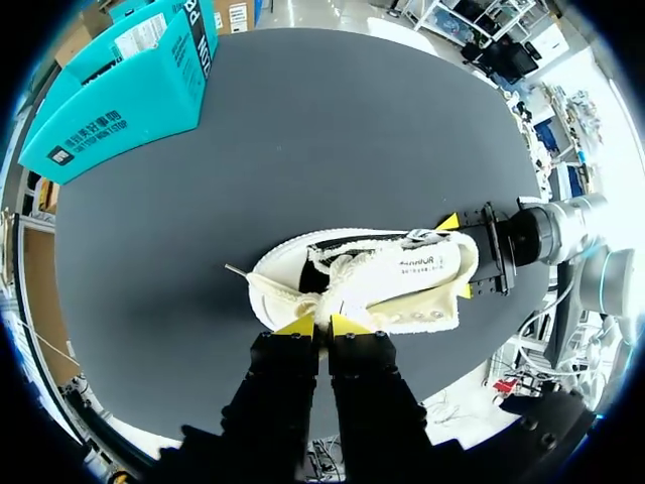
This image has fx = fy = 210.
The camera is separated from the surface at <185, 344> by 7.3 in.
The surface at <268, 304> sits 6.6 in from the camera.
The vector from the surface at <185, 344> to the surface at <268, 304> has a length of 5.2 in.
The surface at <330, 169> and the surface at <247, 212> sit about 4.2 in from each other.
